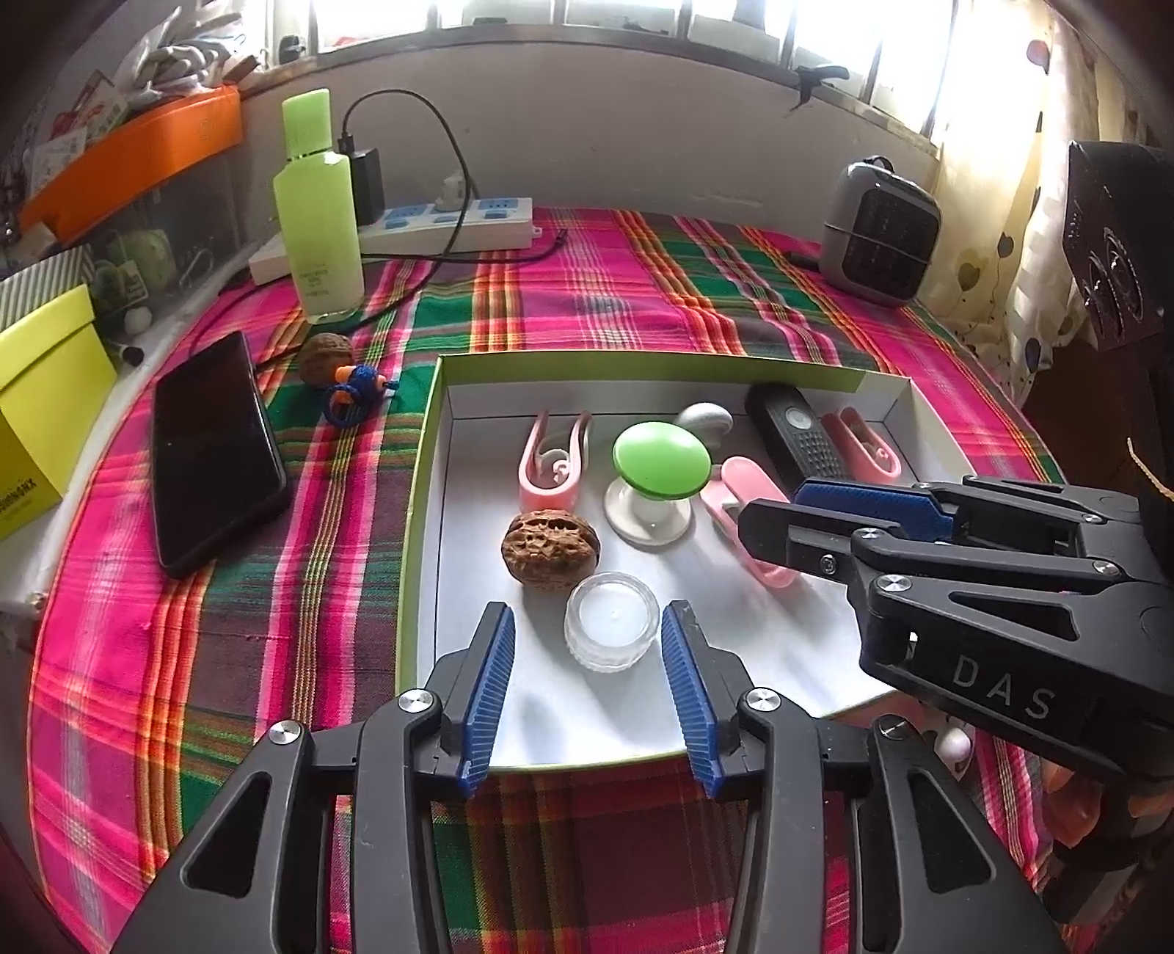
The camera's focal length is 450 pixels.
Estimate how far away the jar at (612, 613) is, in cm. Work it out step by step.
Physical span ≈ 3.0 cm
Edge pixels: (601, 672), (621, 572)
Apparent span = √((621 − 601)² + (672 − 572)²) = 102 px
Distance from the camera = focal length × physical span / apparent span = 450 × 3.0 / 102 = 13.2 cm
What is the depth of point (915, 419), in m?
0.20
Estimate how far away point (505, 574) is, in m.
0.15
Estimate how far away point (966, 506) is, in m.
0.10
